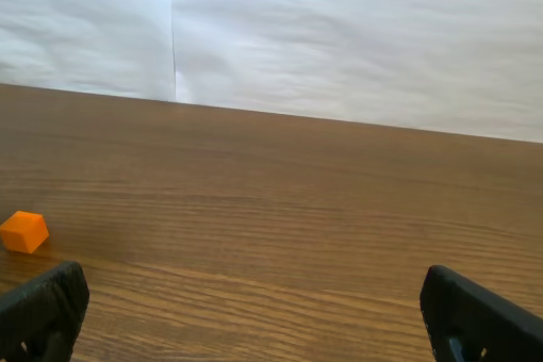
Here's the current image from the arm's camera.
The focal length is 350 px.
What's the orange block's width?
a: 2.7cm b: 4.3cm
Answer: b
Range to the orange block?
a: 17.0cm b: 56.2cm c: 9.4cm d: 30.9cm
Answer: d
